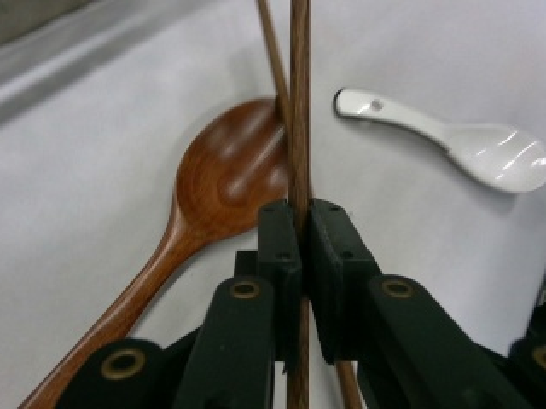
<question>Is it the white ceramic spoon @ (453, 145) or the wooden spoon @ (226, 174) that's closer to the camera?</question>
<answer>wooden spoon</answer>
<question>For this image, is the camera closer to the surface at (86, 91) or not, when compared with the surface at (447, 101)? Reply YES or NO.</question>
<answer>YES</answer>
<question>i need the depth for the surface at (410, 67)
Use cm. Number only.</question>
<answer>22.4</answer>
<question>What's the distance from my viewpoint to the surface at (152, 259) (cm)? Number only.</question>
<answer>12.6</answer>
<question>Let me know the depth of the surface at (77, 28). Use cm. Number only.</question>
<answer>14.6</answer>
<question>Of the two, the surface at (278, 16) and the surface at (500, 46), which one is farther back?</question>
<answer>surface at (500, 46)</answer>
